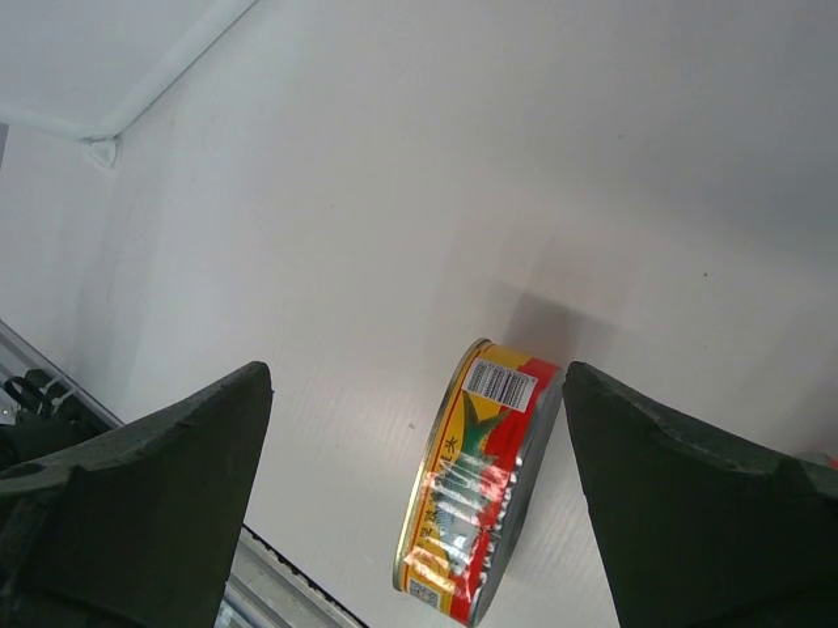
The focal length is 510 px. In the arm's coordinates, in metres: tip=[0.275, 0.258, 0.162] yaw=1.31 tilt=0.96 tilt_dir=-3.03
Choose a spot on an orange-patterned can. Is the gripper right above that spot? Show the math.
Orange-patterned can: pixel (487, 441)
Where the gripper would land: (544, 338)
Gap right in the picture ~ -0.008 m
Gap up in the picture ~ -0.043 m
Picture right, in the arm's axes = (cos(yaw), sin(yaw)) = (cos(1.31), sin(1.31)) = (0.258, 0.966)
Picture up, in the arm's axes = (-sin(yaw), cos(yaw)) = (-0.966, 0.258)
Move = gap right * picture right + gap up * picture up = -0.008 * (0.258, 0.966) + (-0.043) * (-0.966, 0.258) = (0.039, -0.019) m
Goal = tip + move = (0.275, 0.258) + (0.039, -0.019) = (0.314, 0.239) m
Distance to move = sqrt(0.039**2 + (-0.019)**2) = 0.043 m
Lined up (within 0.02 m)? 0.043 >= 0.02, so no
